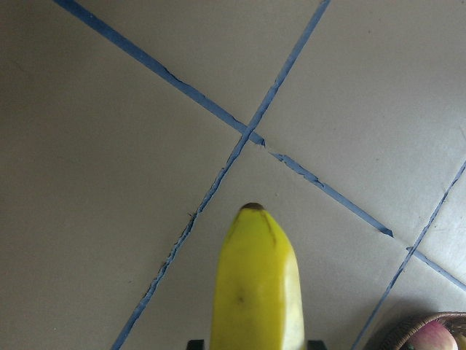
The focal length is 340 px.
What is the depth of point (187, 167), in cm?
35.6
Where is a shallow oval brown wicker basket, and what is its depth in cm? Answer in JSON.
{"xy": [453, 321], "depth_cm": 64.6}
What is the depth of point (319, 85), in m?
0.400
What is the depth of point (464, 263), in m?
0.673
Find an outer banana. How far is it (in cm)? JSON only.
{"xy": [258, 308], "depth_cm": 14.3}
